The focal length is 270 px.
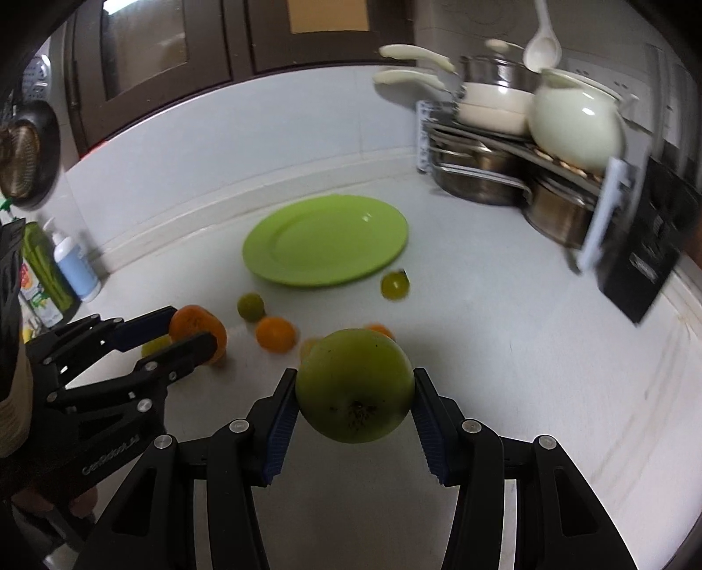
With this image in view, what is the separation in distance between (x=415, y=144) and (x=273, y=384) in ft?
1.81

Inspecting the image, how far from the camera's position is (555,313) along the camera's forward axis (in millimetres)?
240

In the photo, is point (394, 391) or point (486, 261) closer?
point (394, 391)

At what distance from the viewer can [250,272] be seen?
1.088 ft

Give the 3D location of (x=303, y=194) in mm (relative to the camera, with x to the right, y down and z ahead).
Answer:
(-99, -207, 487)

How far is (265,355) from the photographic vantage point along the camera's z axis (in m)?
0.24

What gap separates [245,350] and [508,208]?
0.47 m

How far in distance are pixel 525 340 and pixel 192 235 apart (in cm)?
54.4

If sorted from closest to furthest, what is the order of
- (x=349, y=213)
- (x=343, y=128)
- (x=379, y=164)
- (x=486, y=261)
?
(x=486, y=261) → (x=349, y=213) → (x=343, y=128) → (x=379, y=164)

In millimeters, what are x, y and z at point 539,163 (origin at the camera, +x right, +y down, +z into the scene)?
(247, -186, 266)

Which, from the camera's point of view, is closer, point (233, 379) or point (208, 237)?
point (233, 379)

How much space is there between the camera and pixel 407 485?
0.15 metres

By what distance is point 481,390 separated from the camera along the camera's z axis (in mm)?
193

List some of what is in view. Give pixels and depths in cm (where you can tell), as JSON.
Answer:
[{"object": "blue-and-white pump bottle", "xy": [74, 268]}, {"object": "big round green apple", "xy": [355, 384], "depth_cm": 9.2}]

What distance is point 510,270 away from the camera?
0.29 metres

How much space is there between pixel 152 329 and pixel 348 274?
19.4 cm

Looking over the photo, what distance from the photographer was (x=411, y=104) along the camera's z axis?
0.44 m

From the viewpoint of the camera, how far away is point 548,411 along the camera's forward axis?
16.7 cm
